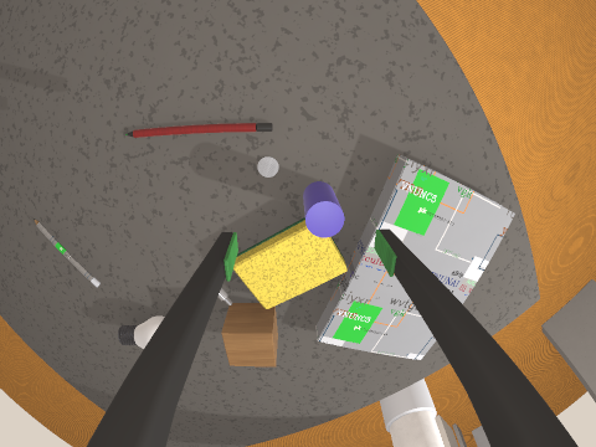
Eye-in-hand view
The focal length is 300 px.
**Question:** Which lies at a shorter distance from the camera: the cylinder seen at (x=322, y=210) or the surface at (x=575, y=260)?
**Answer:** the cylinder seen at (x=322, y=210)

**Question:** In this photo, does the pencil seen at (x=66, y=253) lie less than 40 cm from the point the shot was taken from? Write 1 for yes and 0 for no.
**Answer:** 1

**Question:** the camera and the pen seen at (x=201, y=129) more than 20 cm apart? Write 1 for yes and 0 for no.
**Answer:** 1

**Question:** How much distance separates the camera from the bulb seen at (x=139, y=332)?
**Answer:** 29.0 cm

